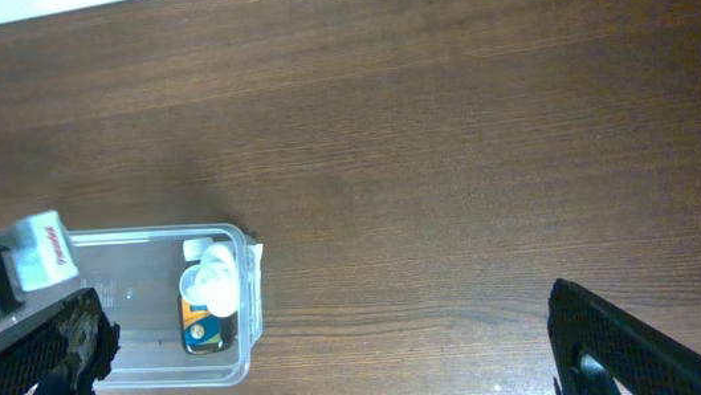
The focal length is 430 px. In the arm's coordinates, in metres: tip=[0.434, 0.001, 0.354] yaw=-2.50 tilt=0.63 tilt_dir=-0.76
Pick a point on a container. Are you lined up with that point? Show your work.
Container: pixel (131, 263)
Going straight down, the gripper lands at: (352, 254)
Offset right in the image ≈ -0.246 m
Offset up in the image ≈ -0.013 m
Image right, in the arm's axes = (cos(yaw), sin(yaw)) = (cos(-2.50), sin(-2.50)) = (-0.801, -0.598)
Image up, in the arm's axes = (-sin(yaw), cos(yaw)) = (0.598, -0.801)
Move = offset right * image right + offset up * image up = -0.246 * (-0.801, -0.598) + (-0.013) * (0.598, -0.801) = (0.189, 0.158) m
Goal = tip + move = (0.434, 0.001) + (0.189, 0.158) = (0.623, 0.159) m
Length of the move = sqrt(0.189^2 + 0.158^2) = 0.246 m
Lined up (within 0.02 m)? 0.246 >= 0.02, so no
